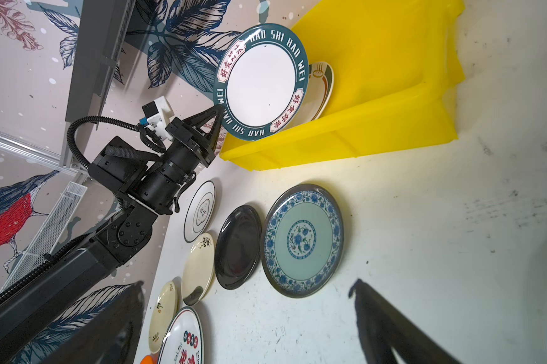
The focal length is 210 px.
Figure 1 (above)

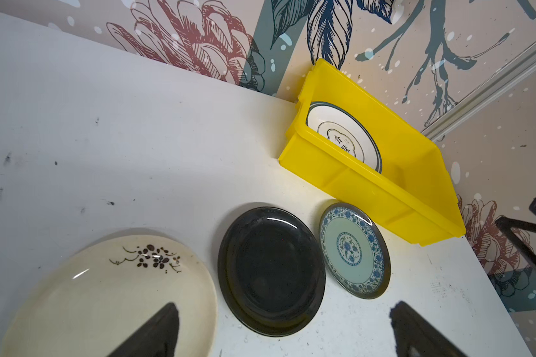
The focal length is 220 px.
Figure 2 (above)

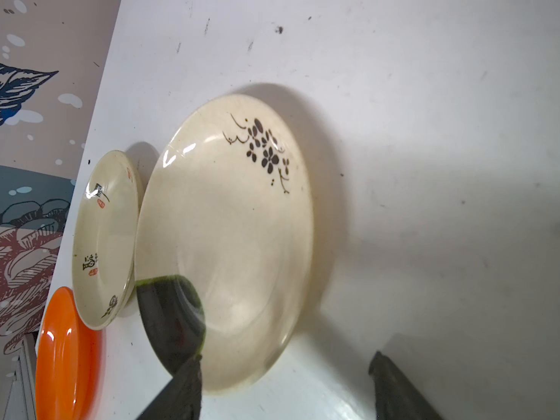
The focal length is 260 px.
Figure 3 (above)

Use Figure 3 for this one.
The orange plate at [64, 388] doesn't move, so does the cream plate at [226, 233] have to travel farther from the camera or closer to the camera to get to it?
farther
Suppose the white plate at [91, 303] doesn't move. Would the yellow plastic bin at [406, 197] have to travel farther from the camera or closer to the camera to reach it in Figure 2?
closer
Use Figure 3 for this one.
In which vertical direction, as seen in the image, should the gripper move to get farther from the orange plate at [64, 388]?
up
